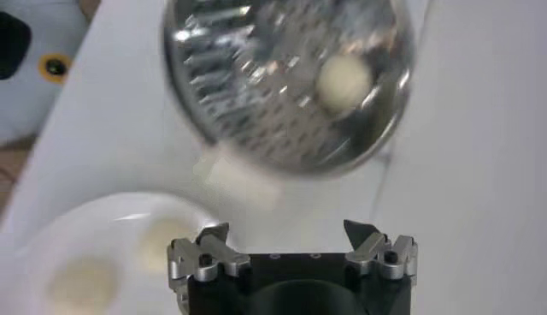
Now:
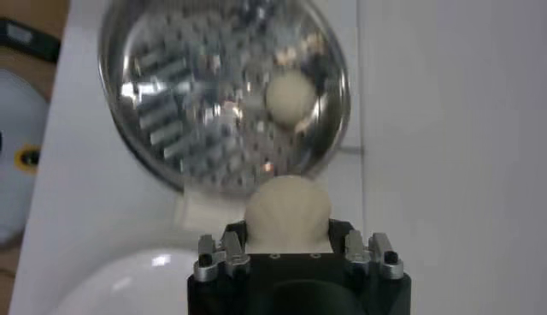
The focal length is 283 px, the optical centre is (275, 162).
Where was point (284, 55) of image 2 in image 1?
[347, 37]
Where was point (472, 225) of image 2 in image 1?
[484, 266]
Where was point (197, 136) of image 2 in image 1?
[240, 92]
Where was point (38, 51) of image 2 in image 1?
out of view
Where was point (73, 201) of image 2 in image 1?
[93, 121]
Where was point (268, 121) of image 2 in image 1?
[314, 99]
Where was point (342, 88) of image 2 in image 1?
[401, 88]
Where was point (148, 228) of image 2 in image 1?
[159, 171]
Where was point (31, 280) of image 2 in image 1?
[34, 186]
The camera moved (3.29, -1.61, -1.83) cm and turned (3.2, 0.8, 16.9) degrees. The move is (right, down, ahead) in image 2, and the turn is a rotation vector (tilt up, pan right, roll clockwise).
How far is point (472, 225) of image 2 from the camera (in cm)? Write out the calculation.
In image 1: (484, 266)
Lens distortion: small
Without the rotation = (484, 266) rotated by (-3.2, -0.8, -16.9) degrees = (505, 217)
Parallax in x = 505 - 472 = 33 px
Pixels from centre = 505 - 275 = 230 px
Depth = (focal length * move right - pixels from centre * move ahead) / parallax = (283 * 3.29 - 230 * (-1.83)) / 33 = (931.07 - (-420.9)) / 33 = 1351.97 / 33 = 41.0 cm
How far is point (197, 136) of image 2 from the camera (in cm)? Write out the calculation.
In image 1: (240, 92)
Lens distortion: small
Without the rotation = (240, 92) rotated by (-3.2, -0.8, -16.9) degrees = (220, 122)
Parallax in x = 220 - 197 = 23 px
Pixels from centre = 220 - 275 = -55 px
Depth = (focal length * move right - pixels from centre * move ahead) / parallax = (283 * 3.29 - (-55) * (-1.83)) / 23 = (931.07 - 100.65) / 23 = 830.42 / 23 = 36.1 cm
